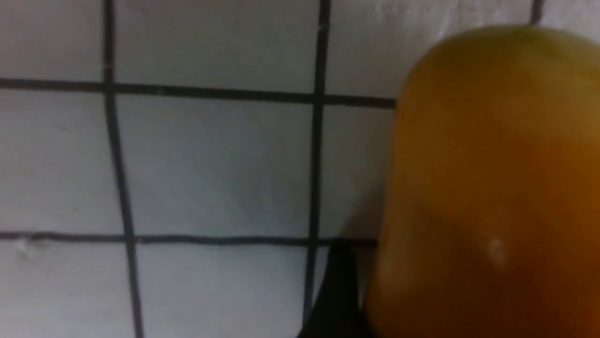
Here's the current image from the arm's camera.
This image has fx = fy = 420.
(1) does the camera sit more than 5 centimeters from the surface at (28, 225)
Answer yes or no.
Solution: Yes.
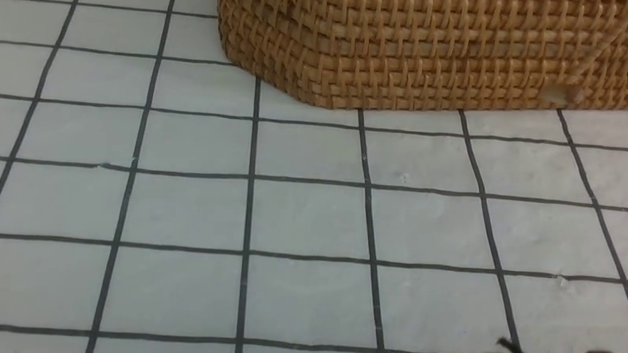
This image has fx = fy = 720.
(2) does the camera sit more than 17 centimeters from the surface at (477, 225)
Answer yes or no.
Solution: Yes.
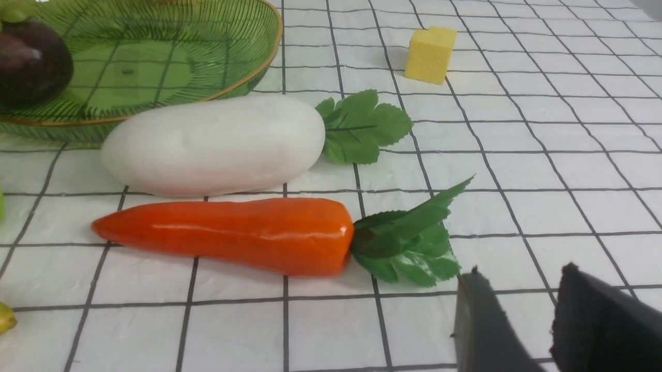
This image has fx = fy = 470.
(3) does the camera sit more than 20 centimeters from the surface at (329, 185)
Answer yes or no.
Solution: Yes.
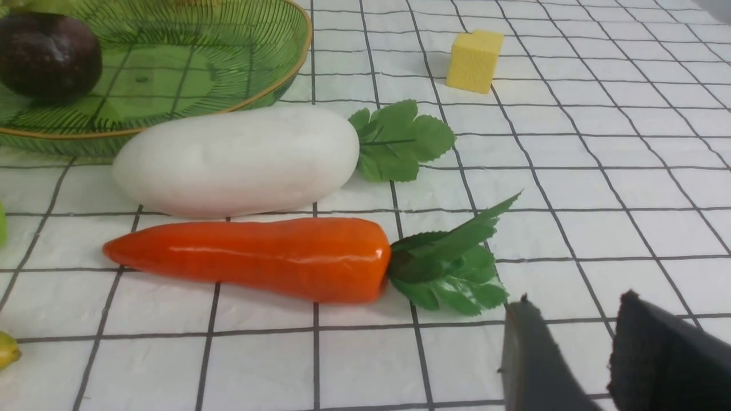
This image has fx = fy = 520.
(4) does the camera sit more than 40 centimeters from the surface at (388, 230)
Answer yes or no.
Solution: No.
